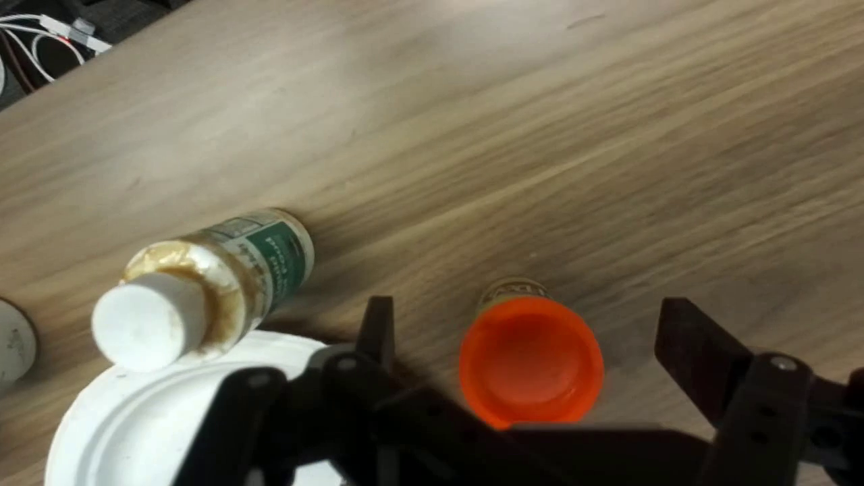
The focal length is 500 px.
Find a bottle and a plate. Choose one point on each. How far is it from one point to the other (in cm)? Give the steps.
Bottle: pixel (205, 282), depth ≈ 15.2 cm
Plate: pixel (133, 417), depth ≈ 24.2 cm
Offset across the image ≈ 10.5 cm
Depth offset = 24.2 - 15.2 = 9.0 cm
Distance = √(offset across the image² + depth offset²) = √(10.5² + 9.0²) = 13.8 cm
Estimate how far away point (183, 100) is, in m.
0.218
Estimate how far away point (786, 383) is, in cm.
10.7
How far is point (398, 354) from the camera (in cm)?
23.8
